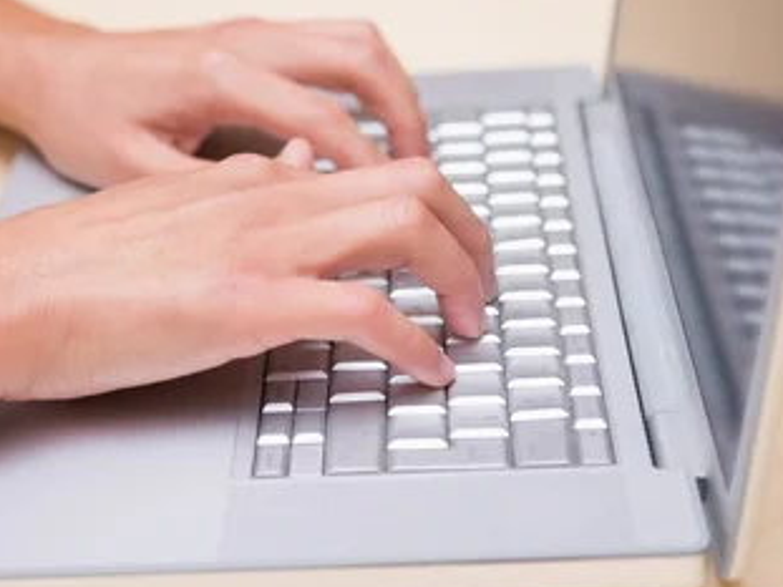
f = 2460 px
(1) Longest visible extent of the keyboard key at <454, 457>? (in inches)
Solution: about 1.4 inches
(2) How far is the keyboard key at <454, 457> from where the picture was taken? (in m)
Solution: about 0.738 metres
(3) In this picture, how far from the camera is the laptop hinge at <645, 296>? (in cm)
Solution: about 81.1 centimetres
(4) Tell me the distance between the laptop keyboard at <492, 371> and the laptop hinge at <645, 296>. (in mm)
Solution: about 69 millimetres
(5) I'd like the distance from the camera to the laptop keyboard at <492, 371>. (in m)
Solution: about 0.773 metres
